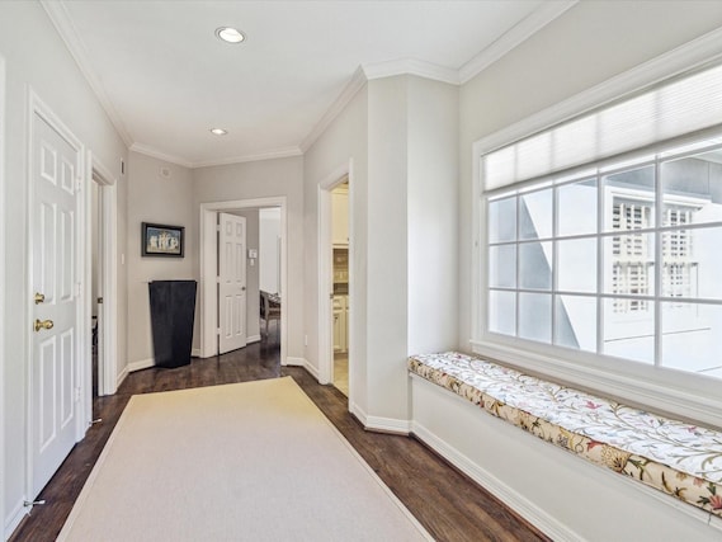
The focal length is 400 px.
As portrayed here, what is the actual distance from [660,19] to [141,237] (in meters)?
4.77

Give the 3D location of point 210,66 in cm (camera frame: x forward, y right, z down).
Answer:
(283, -104, -142)

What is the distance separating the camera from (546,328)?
2219mm

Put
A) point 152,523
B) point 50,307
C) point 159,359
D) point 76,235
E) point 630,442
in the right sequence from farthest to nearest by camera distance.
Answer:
point 159,359
point 76,235
point 50,307
point 152,523
point 630,442

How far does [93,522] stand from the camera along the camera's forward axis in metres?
1.85

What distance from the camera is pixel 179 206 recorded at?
501 centimetres

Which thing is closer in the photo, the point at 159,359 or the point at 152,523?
the point at 152,523

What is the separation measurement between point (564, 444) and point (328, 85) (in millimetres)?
2828

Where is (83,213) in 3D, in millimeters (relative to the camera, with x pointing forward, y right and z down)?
(2767, -1854, -383)

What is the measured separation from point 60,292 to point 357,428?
204 cm

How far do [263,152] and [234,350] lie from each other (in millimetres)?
2674

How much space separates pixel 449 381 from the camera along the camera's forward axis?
7.41ft

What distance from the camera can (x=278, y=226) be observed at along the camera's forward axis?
9.21 m

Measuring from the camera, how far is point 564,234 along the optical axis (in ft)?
7.00

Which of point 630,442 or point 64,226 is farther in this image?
point 64,226

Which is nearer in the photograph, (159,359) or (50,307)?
(50,307)

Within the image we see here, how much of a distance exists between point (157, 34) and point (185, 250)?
3.02 meters

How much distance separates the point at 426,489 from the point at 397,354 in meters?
0.91

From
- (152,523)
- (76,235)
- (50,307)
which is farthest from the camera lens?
(76,235)

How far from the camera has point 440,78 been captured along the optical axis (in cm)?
279

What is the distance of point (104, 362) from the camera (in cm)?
376

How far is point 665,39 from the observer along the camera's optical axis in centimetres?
157

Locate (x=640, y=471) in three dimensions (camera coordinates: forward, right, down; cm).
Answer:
(125, 90, 65)
